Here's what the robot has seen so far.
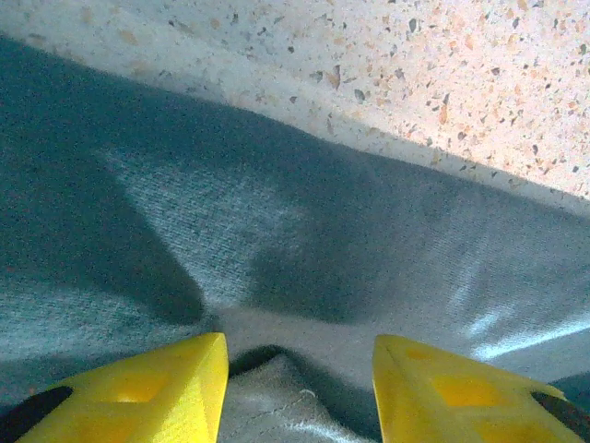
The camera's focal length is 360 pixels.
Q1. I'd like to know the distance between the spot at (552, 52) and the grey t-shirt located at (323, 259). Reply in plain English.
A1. It's about 11.0 cm.

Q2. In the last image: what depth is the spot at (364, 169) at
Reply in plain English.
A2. It's about 10.8 cm away.

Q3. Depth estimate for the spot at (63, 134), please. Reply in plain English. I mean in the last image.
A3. 7.9 cm or so.

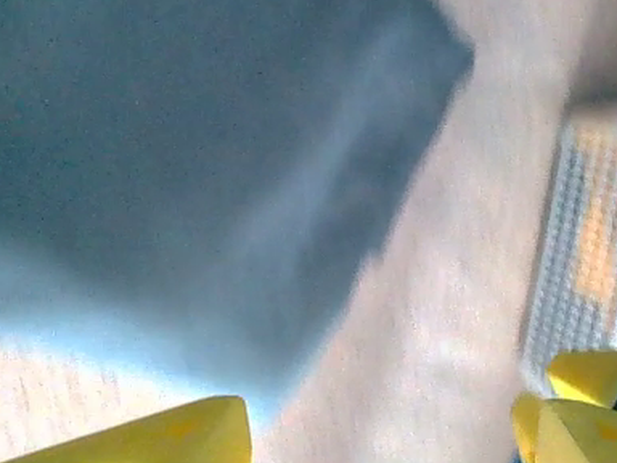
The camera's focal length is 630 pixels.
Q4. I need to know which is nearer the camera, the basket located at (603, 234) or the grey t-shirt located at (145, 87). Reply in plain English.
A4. Looks like the grey t-shirt.

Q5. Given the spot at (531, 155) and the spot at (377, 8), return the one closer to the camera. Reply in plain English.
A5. The spot at (377, 8) is nearer the lens.

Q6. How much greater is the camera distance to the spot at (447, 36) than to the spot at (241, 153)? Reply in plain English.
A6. I'd say 9.3 cm.

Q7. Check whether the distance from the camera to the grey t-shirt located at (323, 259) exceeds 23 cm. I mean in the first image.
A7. no

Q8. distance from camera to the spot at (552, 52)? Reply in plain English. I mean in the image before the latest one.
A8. It's about 12.5 cm away.

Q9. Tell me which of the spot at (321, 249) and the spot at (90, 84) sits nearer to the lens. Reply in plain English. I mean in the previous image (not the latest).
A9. The spot at (90, 84), it seems.

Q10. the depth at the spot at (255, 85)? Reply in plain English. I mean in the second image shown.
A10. 26.4 cm, roughly.

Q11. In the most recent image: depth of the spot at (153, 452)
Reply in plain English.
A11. Roughly 7.6 cm.

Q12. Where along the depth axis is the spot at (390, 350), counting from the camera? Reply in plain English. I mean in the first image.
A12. Around 7.9 cm.

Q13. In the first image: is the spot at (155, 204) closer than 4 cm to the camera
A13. no

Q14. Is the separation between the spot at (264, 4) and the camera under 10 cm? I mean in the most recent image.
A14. no

